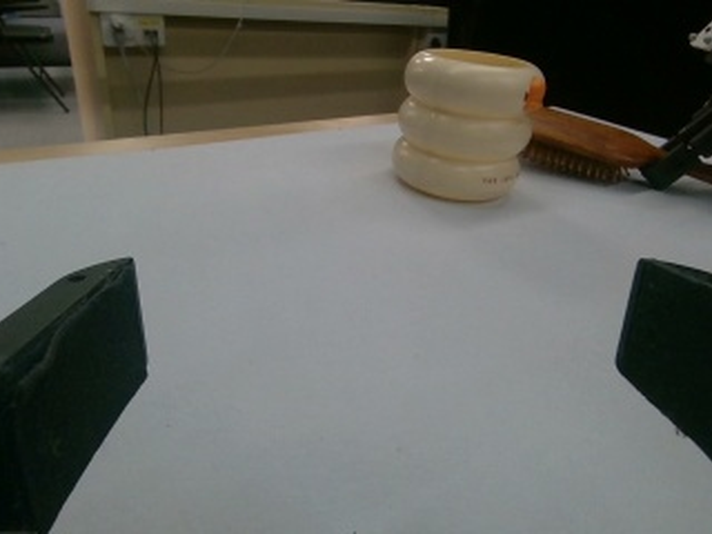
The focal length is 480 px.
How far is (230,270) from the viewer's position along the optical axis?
26.5 centimetres

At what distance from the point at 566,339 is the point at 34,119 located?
3.149 m

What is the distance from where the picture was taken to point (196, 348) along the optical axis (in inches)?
8.21

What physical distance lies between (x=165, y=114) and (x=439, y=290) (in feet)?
4.908

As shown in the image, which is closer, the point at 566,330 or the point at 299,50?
the point at 566,330

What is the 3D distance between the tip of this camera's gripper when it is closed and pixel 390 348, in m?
0.119

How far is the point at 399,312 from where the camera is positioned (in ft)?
0.819

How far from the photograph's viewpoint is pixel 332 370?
0.207 meters

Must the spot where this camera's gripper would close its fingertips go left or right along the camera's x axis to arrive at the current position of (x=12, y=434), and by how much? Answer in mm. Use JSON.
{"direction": "left", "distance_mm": 45}

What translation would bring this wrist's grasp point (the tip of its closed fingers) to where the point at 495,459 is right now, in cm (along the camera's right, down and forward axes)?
(4.7, 6.8, 6.7)

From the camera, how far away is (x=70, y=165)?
1.189 feet

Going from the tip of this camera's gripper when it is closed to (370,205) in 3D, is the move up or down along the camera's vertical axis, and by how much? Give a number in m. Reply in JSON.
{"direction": "up", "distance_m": 0.047}

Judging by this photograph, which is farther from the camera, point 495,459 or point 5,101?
point 5,101

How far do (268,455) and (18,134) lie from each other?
2885 mm

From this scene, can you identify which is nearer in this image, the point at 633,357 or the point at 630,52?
the point at 633,357

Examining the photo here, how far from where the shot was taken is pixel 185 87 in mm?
1511

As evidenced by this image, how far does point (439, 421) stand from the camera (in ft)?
0.624

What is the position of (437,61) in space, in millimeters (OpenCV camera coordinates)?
(57, -146, 345)

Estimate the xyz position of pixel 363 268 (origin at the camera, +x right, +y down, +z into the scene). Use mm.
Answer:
(4, 1, 283)

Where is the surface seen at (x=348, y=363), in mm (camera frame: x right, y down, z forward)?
(-4, 42, 212)

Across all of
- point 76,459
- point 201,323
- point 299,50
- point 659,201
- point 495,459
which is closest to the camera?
point 76,459

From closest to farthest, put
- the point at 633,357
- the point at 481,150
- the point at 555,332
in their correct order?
the point at 633,357, the point at 555,332, the point at 481,150

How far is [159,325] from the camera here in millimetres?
218

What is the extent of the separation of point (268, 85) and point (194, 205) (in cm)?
146.1

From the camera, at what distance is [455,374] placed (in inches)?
8.44

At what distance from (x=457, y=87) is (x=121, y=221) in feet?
0.791

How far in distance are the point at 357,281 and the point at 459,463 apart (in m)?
0.119
